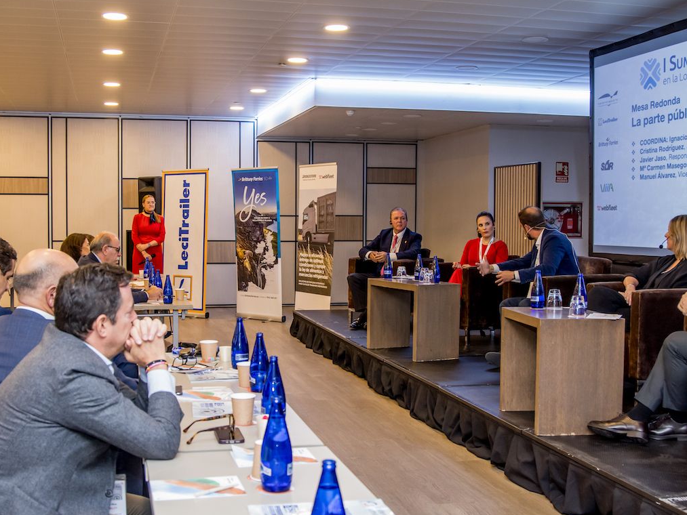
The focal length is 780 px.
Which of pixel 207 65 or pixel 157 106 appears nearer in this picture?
pixel 207 65

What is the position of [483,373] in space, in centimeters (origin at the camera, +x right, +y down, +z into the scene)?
(107, 90, 616)

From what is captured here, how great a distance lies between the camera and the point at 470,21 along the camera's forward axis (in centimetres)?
657

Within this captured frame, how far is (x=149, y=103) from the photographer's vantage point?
1087 centimetres

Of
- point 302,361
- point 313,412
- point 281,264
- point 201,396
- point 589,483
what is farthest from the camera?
point 281,264

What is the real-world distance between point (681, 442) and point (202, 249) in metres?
7.27

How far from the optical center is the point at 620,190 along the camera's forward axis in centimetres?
681

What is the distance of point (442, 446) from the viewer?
507cm

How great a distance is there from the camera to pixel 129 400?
213cm

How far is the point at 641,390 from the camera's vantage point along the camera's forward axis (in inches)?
173

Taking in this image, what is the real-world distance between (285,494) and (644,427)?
2938mm

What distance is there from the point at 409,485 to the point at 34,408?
2710mm

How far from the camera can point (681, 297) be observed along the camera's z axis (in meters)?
4.80

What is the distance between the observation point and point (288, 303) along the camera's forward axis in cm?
1307

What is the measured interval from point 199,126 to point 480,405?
851cm

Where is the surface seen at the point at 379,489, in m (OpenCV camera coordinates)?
(0.19, 1.24, 4.18)

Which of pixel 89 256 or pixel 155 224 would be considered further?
pixel 155 224

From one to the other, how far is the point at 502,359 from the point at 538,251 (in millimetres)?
2232

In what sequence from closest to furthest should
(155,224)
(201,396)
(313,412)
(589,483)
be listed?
(201,396), (589,483), (313,412), (155,224)

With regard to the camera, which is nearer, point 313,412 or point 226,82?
point 313,412

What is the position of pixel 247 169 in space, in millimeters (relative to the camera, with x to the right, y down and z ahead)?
(-1353, -1222, 10853)

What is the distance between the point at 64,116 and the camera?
38.7 ft

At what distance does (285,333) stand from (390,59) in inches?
150
